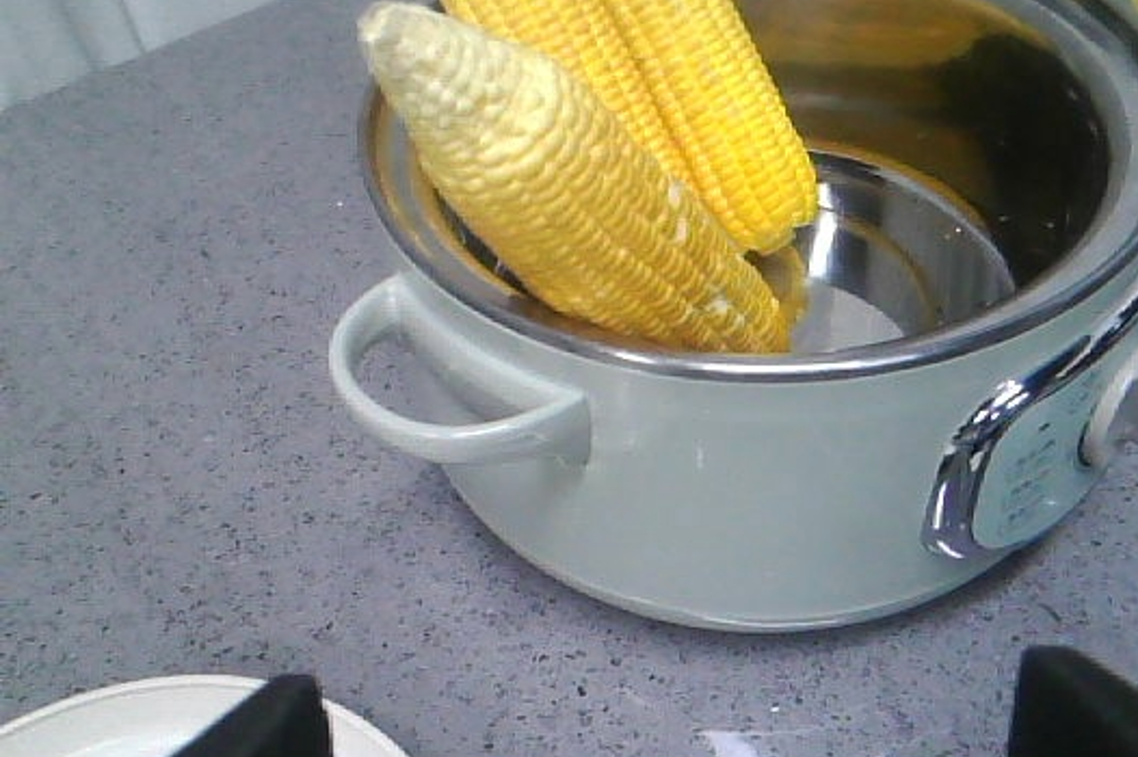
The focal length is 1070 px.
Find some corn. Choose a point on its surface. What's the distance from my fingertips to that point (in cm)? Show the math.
Where the fingertips would meet: at (671, 724), depth ≈ 12.0 cm
Corn: at (535, 163), depth ≈ 22.4 cm
Forward = object depth − fingertip depth = 22.4 − 12.0 = 10.4 cm
Right of the fingertips ≈ -2.8 cm
Down from the fingertips ≈ -9.2 cm
Distance = √(forward² + right² + down²) = √(10.4² + (-2.8)² + (-9.2)²) = 14.2 cm
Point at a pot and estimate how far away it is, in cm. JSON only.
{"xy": [991, 130], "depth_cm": 37.2}
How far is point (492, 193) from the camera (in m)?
0.228
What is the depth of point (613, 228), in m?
0.245
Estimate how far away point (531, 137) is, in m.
0.222
